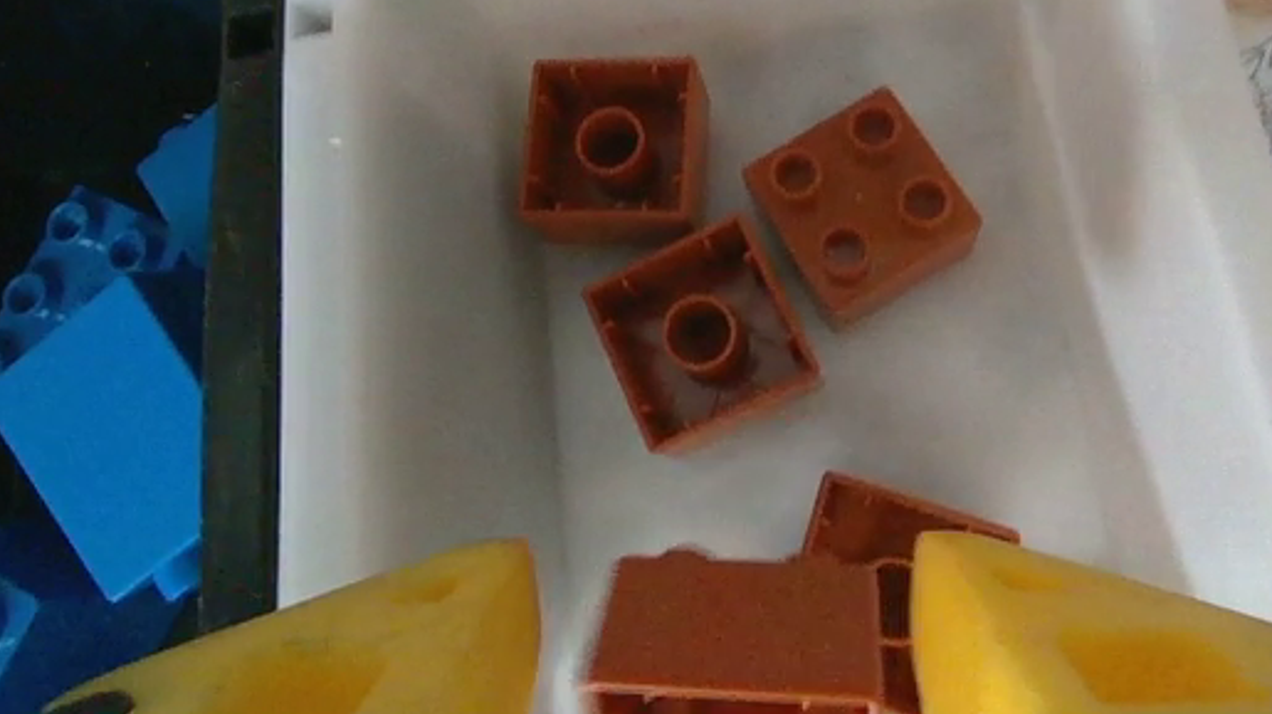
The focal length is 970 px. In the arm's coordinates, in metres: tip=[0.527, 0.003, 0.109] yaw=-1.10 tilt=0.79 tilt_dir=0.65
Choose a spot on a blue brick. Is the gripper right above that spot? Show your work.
Blue brick: pixel (95, 413)
Spot straight below the gripper: (795, 572)
Error right in the picture: about -0.099 m
Error up in the picture: about 0.024 m
Picture right, in the arm's axes = (cos(yaw), sin(yaw)) = (cos(-1.10), sin(-1.10)) = (0.454, -0.891)
Picture up, in the arm's axes = (-sin(yaw), cos(yaw)) = (0.891, 0.454)
Move = error right * picture right + error up * picture up = -0.099 * (0.454, -0.891) + 0.024 * (0.891, 0.454) = (-0.024, 0.099) m
New position = tip + move = (0.527, 0.003) + (-0.024, 0.099) = (0.503, 0.102) m
Length of the move = sqrt((-0.024)^2 + 0.099^2) = 0.102 m
Lined up (within 0.02 m)? 0.102 >= 0.02, so no
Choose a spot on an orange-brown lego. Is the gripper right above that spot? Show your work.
Orange-brown lego: pixel (858, 193)
Spot straight below the gripper: (795, 572)
Error right in the picture: about 0.014 m
Error up in the picture: about 0.063 m
Picture right, in the arm's axes = (cos(yaw), sin(yaw)) = (cos(-1.10), sin(-1.10)) = (0.454, -0.891)
Picture up, in the arm's axes = (-sin(yaw), cos(yaw)) = (0.891, 0.454)
Move = error right * picture right + error up * picture up = 0.014 * (0.454, -0.891) + 0.063 * (0.891, 0.454) = (0.062, 0.016) m
New position = tip + move = (0.527, 0.003) + (0.062, 0.016) = (0.589, 0.019) m
Length of the move = sqrt(0.062^2 + 0.016^2) = 0.064 m
Lined up (within 0.02 m)? 0.064 >= 0.02, so no
